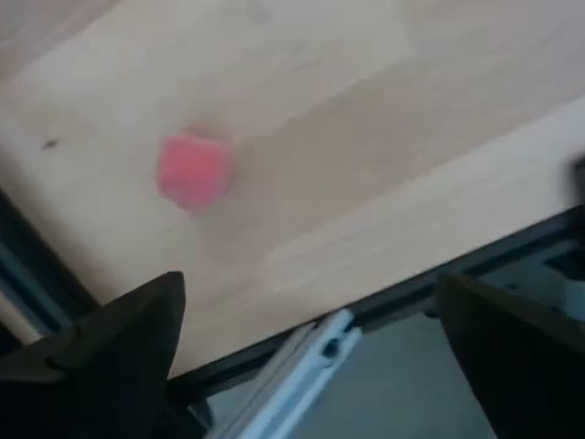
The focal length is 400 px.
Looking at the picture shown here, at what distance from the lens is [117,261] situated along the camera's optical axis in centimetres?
18.9

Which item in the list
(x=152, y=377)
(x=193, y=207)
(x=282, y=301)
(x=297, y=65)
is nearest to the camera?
(x=152, y=377)

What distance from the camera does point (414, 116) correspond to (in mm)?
165

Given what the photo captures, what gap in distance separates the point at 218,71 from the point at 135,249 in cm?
9.2

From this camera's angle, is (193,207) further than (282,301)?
No

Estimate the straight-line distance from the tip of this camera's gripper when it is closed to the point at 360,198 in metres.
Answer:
0.08

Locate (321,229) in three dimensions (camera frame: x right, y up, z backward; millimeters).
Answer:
(13, -5, -184)

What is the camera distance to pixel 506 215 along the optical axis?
182mm

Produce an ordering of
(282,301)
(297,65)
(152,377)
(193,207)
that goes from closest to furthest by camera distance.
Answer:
(152,377) → (297,65) → (193,207) → (282,301)

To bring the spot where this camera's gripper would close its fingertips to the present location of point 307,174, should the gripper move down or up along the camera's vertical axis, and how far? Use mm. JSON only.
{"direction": "up", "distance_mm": 40}

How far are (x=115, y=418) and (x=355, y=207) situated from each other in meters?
0.13

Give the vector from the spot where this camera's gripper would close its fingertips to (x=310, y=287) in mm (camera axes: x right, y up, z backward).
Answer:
(3, -13, -86)

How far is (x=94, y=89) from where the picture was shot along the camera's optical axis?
6.23 inches

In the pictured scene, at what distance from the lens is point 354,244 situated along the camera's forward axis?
0.615ft

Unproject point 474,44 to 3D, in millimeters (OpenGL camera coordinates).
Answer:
(70, 68, -155)

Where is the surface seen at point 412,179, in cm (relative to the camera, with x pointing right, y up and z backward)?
(5.3, 1.7, -17.6)

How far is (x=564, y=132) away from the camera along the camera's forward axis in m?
0.17

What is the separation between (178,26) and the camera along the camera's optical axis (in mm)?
150

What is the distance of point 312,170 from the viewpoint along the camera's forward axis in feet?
0.57

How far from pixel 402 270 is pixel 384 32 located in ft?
0.35

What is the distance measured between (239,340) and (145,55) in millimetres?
143

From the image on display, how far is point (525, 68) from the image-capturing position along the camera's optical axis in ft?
0.52

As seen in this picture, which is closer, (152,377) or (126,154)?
(152,377)

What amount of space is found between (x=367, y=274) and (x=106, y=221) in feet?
0.42

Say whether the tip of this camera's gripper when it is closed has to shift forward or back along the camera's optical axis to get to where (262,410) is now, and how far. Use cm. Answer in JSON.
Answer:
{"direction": "forward", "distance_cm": 5.0}

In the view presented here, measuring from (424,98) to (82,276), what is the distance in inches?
7.02
